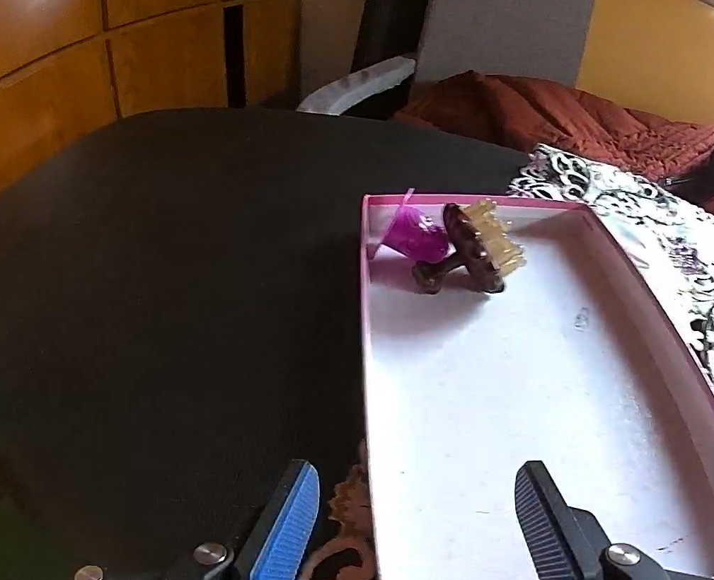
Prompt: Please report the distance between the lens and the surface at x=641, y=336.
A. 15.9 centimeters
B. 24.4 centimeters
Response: B

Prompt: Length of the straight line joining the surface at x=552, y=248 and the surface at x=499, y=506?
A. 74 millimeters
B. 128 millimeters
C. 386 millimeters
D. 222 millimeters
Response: D

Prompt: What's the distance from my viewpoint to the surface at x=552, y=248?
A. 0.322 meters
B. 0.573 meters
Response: A

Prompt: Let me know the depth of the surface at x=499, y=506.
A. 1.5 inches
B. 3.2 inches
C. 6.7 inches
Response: C

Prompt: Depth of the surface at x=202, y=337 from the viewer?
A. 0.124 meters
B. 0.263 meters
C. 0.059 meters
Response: B

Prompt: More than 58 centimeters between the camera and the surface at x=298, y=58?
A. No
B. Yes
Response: B

